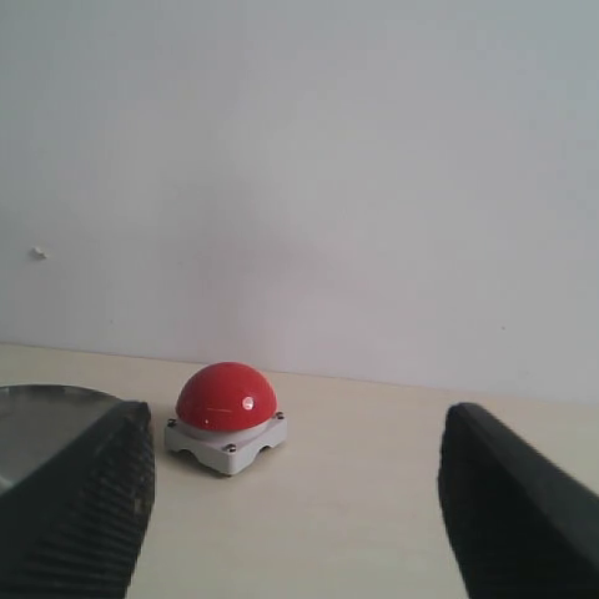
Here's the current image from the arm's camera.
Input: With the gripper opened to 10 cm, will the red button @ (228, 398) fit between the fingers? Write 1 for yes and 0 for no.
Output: 1
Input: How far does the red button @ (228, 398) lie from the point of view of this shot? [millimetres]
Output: 526
